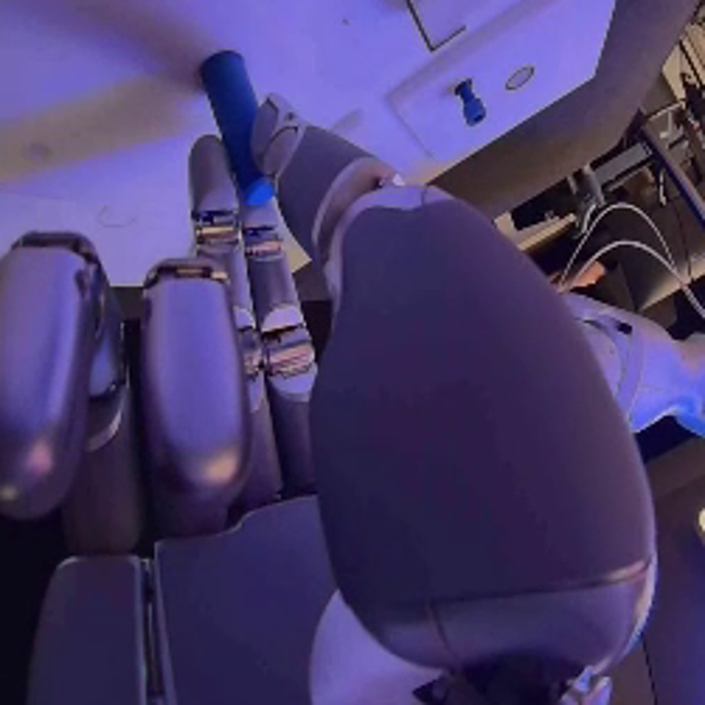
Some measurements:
How far is the small blue peg seen at <228, 116> to the spot at <549, 77>?
=> About 25.1 cm
What is the Euclidean distance between the spot at <439, 105> and the spot at <40, 21>?
=> About 20.7 cm
Tell me the distance between the camera and the spot at <136, 161>.
=> About 14.8 cm
Seen from the camera, which is farther off, the small blue peg seen at <228, 116> or the spot at <546, 18>?
=> The spot at <546, 18>
At what distance from the camera does the spot at <439, 105> appear?
=> About 20.7 cm
Where along the depth axis is the spot at <40, 21>, counting from the camera?
=> About 6.9 cm
Could you estimate how far the spot at <43, 200> is from the camera?
=> About 13.5 cm
For the spot at <49, 91> and the spot at <549, 77>, which is farther from the camera?
=> The spot at <549, 77>
